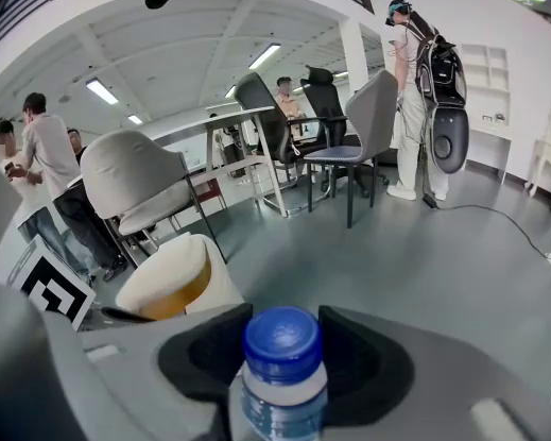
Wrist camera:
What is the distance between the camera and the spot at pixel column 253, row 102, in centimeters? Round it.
Its depth is about 98cm.

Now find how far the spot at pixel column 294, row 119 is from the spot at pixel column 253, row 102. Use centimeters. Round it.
Looks like 34cm.

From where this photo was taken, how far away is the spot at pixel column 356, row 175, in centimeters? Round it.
The depth is 133cm.

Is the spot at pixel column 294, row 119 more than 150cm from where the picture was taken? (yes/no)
no

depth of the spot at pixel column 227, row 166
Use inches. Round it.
44in, roughly.

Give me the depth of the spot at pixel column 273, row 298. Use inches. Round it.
About 25in.

